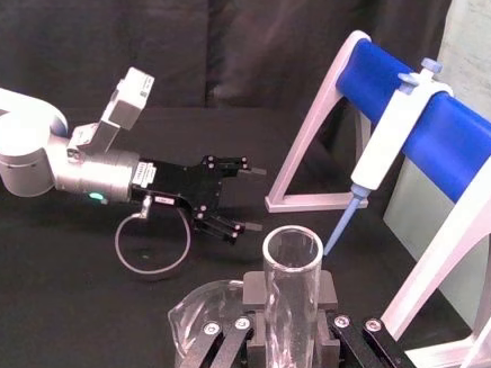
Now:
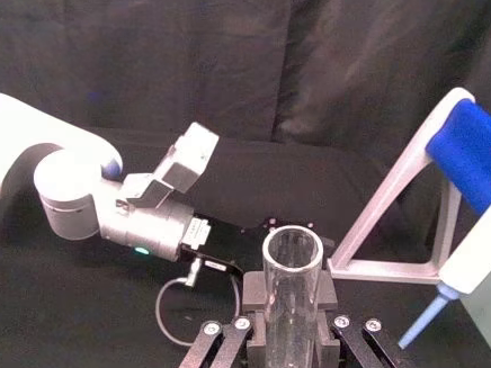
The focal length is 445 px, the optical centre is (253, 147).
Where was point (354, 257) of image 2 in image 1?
[287, 192]
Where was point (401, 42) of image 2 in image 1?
[312, 3]
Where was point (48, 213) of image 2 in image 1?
[3, 172]
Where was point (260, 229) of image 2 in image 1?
[201, 166]
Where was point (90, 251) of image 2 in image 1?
[45, 213]
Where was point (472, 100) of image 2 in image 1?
[368, 39]
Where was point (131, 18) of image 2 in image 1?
out of view
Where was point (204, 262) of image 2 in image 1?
[154, 198]
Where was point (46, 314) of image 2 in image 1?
[12, 270]
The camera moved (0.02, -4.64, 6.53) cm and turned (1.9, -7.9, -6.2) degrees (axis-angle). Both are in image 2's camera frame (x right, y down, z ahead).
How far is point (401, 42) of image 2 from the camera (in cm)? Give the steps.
Same point in image 1: (312, 3)
Lens distortion: small
With the camera's turn undone = (312, 3) rotated by (-1.9, 7.9, 6.2) degrees = (390, 26)
Shift in y = 26 − 42 = -16 px
Pixels from centre = 26 − 147 = -121 px
Depth = (focal length × move down − pixels from centre × move ahead) ÷ shift = (445 × (-4.64) − (-121) × 6.53) ÷ (-16) = (-2064.8 − (-790.13)) ÷ (-16) = -1274.67 ÷ (-16) = 79.7 cm
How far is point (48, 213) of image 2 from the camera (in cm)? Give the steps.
Same point in image 1: (3, 172)
Lens distortion: small
With the camera's turn undone = (3, 172) rotated by (-1.9, 7.9, 6.2) degrees = (76, 162)
Shift in y = 162 − 213 = -51 px
Pixels from centre = 162 − 147 = 15 px
Depth = (focal length × move down − pixels from centre × move ahead) ÷ shift = (445 × (-4.64) − 15 × 6.53) ÷ (-51) = (-2064.8 − 97.95) ÷ (-51) = -2162.75 ÷ (-51) = 42.4 cm
